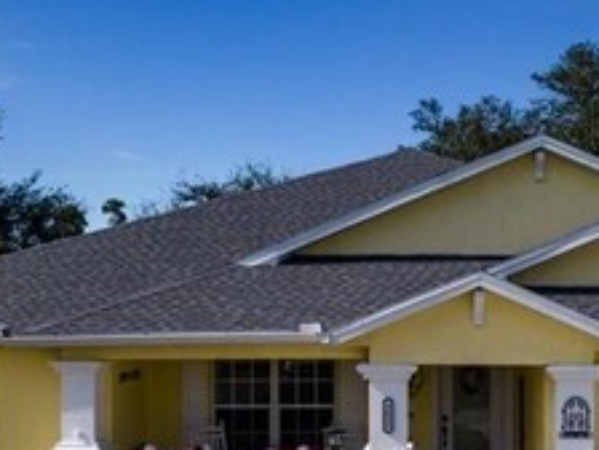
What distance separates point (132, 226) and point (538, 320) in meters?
10.3

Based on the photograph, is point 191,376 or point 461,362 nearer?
point 461,362

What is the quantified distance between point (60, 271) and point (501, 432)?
7715 millimetres

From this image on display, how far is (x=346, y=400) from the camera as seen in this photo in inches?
551

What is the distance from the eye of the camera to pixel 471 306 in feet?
35.3

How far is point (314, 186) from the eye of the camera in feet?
64.6

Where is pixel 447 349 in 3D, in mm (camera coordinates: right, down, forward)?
(1731, 1446, 10766)

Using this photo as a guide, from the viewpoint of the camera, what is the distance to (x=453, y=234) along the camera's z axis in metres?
15.2

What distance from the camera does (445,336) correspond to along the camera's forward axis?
1079 cm

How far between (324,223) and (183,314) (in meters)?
3.98

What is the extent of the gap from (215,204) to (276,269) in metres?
5.06

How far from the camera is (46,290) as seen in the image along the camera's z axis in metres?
14.9

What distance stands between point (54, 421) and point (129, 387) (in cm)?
120

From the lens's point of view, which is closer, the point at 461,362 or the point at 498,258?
the point at 461,362

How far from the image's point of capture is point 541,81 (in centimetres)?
3955

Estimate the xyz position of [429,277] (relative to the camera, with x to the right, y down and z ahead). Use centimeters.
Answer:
(195, 78, 1392)

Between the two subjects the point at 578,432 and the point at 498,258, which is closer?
the point at 578,432

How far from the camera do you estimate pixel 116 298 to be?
46.9 ft

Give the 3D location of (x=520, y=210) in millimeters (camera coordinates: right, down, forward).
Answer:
(3593, -237, 15096)

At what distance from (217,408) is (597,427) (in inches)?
232

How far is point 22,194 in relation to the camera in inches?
1590
